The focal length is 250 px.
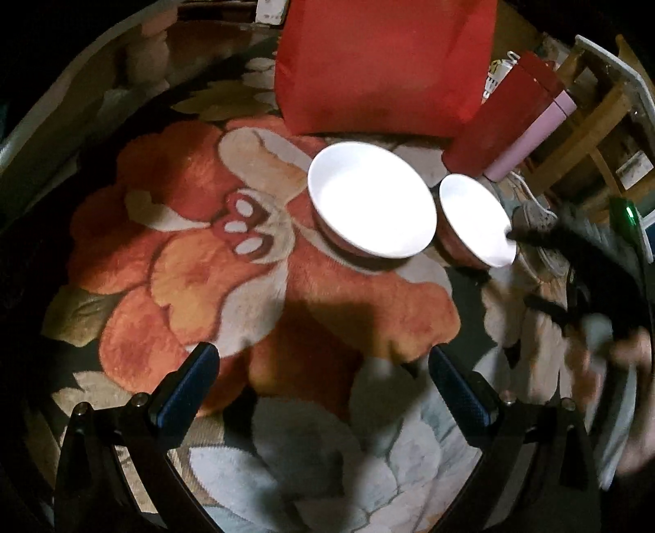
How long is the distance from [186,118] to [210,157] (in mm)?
86

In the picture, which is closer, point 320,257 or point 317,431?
point 317,431

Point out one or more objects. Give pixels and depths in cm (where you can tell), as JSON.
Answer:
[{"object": "red bag", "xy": [383, 64], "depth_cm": 16.9}, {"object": "larger bowl", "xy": [371, 199], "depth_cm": 21.7}, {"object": "smaller bowl", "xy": [477, 219], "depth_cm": 24.5}, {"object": "pink box", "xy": [533, 140]}, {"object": "red box", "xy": [501, 119], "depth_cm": 20.5}]

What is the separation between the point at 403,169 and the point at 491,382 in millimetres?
233

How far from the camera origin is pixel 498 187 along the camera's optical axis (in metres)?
0.34

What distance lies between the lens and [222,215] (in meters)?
0.20

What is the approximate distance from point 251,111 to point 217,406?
308mm

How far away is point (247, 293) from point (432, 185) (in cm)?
25.0

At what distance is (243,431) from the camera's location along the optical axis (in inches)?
5.61

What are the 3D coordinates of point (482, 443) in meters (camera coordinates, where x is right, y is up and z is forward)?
(0.051, -0.055, 0.056)

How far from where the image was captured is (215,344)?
0.524 feet

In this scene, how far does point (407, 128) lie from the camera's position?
10.63 inches

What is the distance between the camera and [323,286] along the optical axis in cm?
19.6

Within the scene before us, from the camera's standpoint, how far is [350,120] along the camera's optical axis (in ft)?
0.79

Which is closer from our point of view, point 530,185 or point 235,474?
point 235,474

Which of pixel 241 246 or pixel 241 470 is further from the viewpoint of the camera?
pixel 241 246

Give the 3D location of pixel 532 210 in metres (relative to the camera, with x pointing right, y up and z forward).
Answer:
(0.332, 0.102, 0.296)

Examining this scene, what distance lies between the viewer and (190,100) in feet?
0.77
